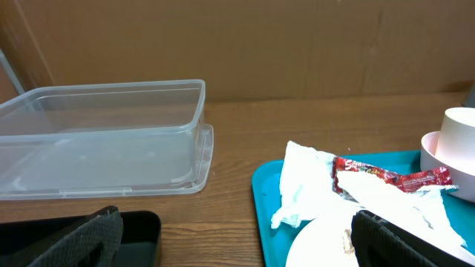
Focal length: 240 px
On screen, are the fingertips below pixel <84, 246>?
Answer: No.
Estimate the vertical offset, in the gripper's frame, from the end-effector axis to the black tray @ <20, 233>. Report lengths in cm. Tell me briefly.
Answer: Go 13.2 centimetres down.
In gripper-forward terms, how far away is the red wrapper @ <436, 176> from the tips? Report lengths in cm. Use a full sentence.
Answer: Along the gripper's pointing direction, the red wrapper @ <436, 176> lies ahead of the fingertips by 16.8 centimetres.
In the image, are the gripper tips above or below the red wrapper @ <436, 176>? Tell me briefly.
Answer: In the image, the gripper tips are below the red wrapper @ <436, 176>.
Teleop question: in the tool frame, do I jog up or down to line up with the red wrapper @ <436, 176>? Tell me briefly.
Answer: It's down.
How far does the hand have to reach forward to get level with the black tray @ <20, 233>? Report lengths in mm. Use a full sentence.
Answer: The axial distance from the jaws to the black tray @ <20, 233> is 109 millimetres.
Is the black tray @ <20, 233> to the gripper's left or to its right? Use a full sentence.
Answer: To line up with the black tray @ <20, 233>, the gripper must shift left.
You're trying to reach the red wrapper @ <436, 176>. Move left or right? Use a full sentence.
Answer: To center on the red wrapper @ <436, 176>, the arm must translate right.
